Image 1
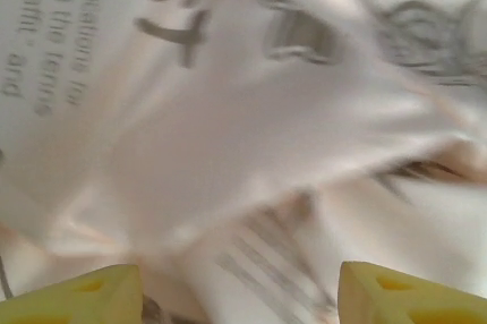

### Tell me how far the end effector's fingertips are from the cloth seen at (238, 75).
60 mm.

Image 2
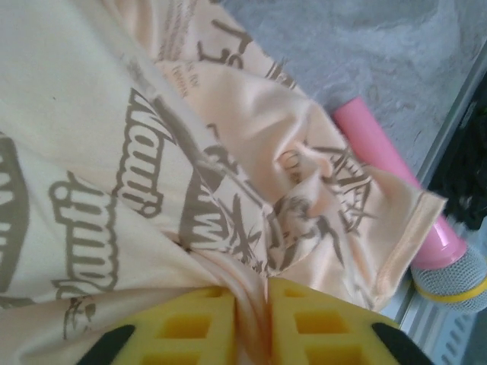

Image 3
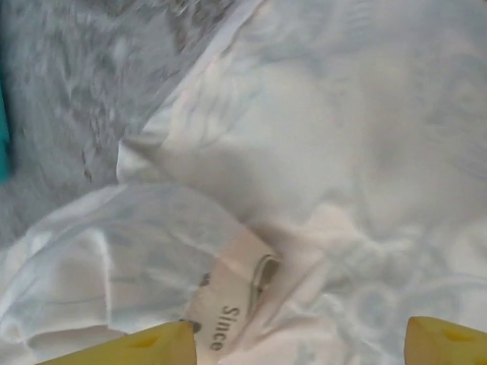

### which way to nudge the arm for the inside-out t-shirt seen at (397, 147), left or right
Right.

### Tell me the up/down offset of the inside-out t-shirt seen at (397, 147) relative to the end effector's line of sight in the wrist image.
11 mm up.

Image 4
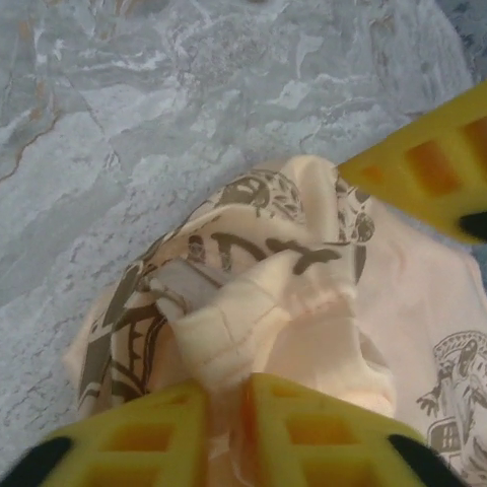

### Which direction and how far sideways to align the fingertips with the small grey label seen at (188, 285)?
10 mm left.

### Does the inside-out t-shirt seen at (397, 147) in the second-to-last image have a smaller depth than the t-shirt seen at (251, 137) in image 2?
No.

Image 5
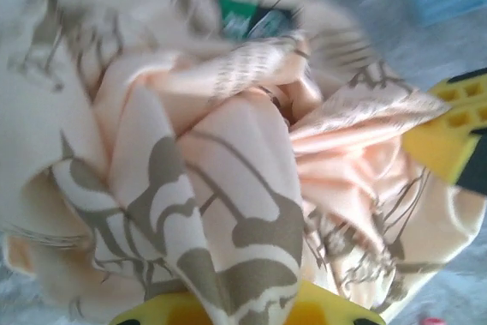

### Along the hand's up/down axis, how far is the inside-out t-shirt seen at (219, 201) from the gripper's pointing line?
27 mm up.

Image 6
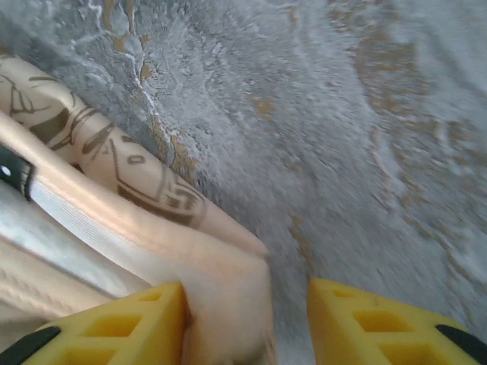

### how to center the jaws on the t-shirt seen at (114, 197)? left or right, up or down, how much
39 mm left; 30 mm up.

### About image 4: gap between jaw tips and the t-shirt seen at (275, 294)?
27 mm.

